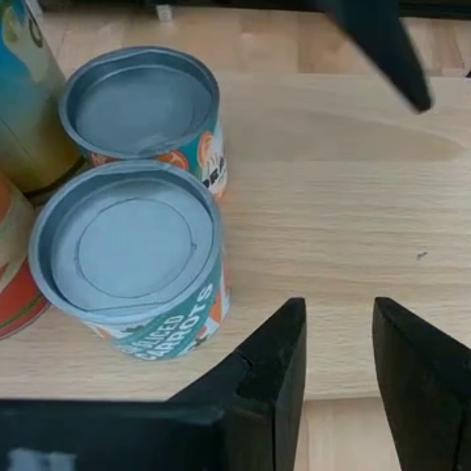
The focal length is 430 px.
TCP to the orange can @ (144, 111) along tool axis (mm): 92
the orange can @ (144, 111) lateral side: left
